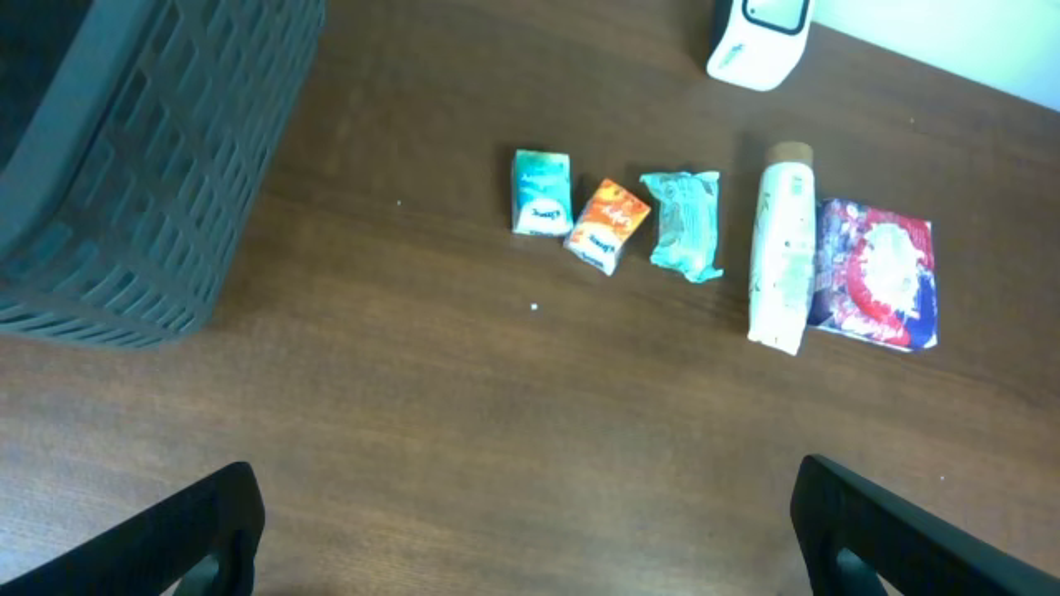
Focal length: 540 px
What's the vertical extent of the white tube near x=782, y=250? About 0.048 metres.
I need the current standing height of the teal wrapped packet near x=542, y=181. About 0.032 metres.
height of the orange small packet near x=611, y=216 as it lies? About 0.032 metres.
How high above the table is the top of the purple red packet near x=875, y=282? About 0.063 metres.
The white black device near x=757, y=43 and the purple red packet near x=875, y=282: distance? About 0.268 metres.
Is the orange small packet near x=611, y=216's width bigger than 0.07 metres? No.
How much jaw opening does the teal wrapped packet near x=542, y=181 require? About 0.051 metres.
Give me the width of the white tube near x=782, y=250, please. About 0.057 metres.
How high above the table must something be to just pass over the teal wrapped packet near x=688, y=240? About 0.051 metres.
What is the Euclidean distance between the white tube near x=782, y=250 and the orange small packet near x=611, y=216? About 0.173 metres.
